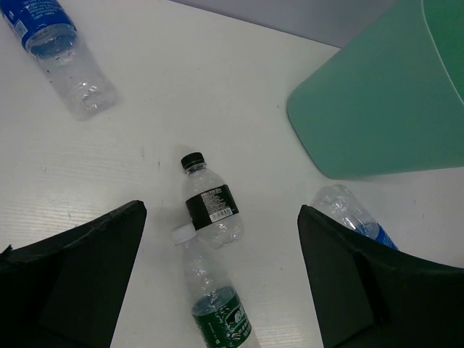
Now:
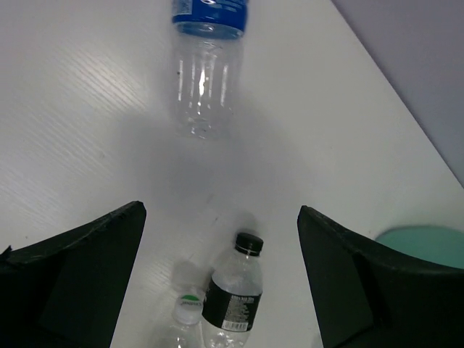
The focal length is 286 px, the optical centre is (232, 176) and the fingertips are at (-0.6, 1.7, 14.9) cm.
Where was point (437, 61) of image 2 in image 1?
out of view
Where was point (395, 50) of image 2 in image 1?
out of view
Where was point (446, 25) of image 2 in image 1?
out of view
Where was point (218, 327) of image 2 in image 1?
[210, 223]
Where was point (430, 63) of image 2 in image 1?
out of view
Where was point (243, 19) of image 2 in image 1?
[64, 16]
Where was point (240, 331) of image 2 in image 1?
[229, 215]
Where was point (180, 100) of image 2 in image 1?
[67, 97]
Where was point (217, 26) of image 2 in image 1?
[50, 28]
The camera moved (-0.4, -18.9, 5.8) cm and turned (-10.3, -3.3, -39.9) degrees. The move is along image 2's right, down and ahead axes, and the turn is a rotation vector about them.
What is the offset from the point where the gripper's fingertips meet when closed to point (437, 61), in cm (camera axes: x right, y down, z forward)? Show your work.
In image 1: out of view, so can't triangulate
Depth ≈ 26.4 cm
Right of the camera ≈ 19.3 cm
Down from the camera ≈ -10.8 cm
Offset = (right, down, depth) − fingertips = (19.3, -10.8, 26.4) − (-0.6, 1.7, 14.9) = (19.9, -12.5, 11.5) cm
Is that point where the fingertips would close? no
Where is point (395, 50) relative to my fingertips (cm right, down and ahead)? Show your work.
In image 1: out of view, so can't triangulate
Depth ≈ 29.2 cm
Right of the camera ≈ 16.9 cm
Down from the camera ≈ -13.1 cm
Offset = (right, down, depth) − fingertips = (16.9, -13.1, 29.2) − (-0.6, 1.7, 14.9) = (17.5, -14.8, 14.3) cm
Is that point where the fingertips would close? no
